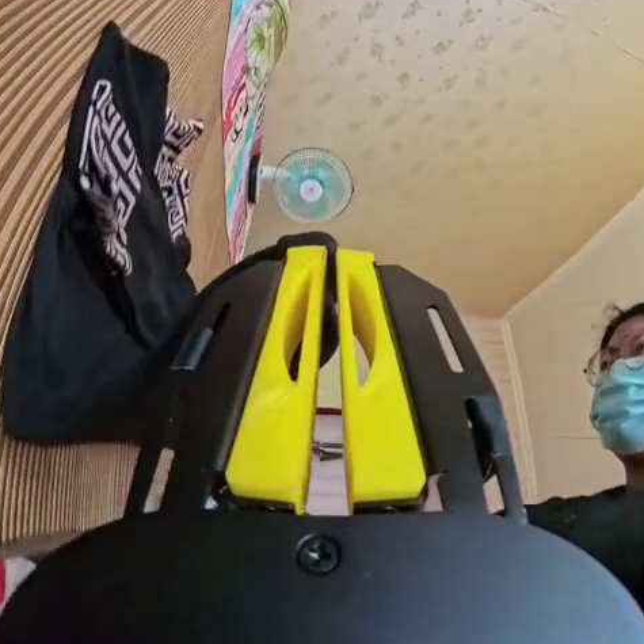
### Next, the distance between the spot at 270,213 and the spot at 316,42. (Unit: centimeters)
~111.6 cm

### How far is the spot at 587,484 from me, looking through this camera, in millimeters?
~2461 mm

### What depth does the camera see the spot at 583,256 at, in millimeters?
~2622 mm

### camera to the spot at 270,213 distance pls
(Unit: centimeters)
~224.2 cm

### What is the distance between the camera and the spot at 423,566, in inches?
~2.0 in

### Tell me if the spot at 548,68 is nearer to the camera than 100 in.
yes

